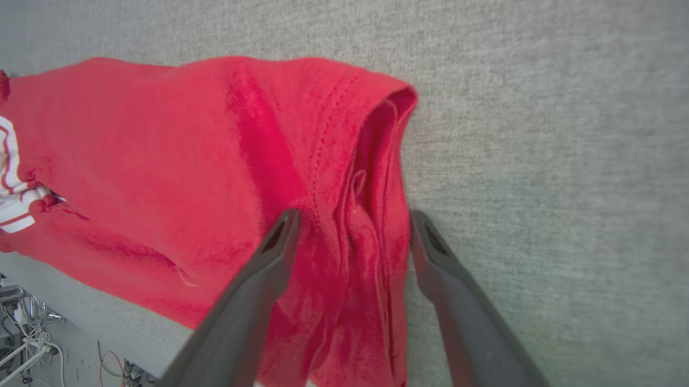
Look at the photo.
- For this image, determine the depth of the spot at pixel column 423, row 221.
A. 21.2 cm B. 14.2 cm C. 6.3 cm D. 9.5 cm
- D
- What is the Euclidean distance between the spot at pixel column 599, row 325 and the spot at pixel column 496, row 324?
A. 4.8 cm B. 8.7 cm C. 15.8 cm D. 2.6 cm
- A
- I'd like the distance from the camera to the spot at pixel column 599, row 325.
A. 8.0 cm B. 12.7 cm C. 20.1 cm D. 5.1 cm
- A
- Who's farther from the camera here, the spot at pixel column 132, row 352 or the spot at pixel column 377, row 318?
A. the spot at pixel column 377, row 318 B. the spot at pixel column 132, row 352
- B
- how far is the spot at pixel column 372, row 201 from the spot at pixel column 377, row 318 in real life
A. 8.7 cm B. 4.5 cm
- B
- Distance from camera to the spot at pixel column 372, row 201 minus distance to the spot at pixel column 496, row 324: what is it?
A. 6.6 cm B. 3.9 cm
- B
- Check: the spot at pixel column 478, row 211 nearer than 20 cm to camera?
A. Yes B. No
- A
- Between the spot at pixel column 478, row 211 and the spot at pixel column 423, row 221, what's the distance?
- 1.8 cm
